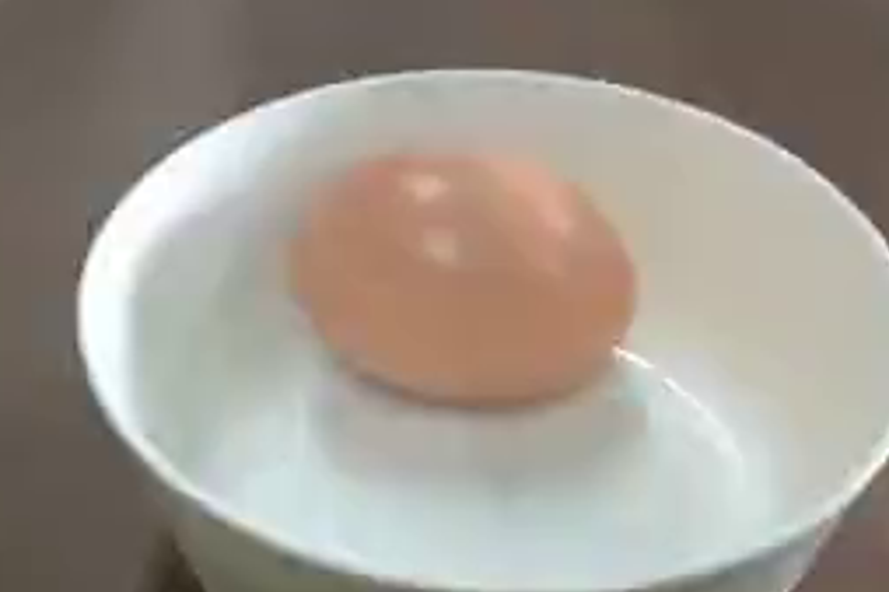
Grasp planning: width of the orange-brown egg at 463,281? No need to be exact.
5 centimetres

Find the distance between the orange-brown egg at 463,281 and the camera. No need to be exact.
21 centimetres

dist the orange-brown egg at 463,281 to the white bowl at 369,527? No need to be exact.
4 centimetres

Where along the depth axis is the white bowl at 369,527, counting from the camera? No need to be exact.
20 centimetres

